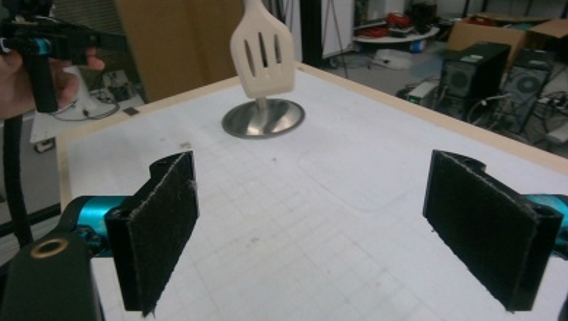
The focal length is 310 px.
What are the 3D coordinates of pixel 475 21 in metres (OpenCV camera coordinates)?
(1.522, -1.105, 2.431)

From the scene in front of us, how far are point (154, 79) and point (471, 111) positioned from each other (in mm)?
1805

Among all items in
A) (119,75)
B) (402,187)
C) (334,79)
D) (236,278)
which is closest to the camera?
(236,278)

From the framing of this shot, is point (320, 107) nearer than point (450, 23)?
Yes

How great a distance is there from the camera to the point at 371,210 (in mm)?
343

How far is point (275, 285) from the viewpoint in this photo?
0.912ft

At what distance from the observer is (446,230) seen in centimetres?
9.2

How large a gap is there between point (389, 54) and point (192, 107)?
2532 mm

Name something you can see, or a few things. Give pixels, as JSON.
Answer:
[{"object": "spatula", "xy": [264, 48]}]

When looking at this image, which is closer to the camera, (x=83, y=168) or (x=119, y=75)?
(x=83, y=168)

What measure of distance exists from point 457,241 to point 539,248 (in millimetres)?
26

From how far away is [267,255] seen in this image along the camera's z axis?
1.001ft

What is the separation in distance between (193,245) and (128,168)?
20.5 centimetres

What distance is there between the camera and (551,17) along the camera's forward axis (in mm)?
2654

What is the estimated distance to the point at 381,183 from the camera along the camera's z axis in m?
0.38

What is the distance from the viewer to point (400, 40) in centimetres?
273.2

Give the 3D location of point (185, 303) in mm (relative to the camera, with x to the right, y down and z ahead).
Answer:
(-87, 127, 270)

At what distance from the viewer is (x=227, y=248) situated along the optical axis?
12.42 inches
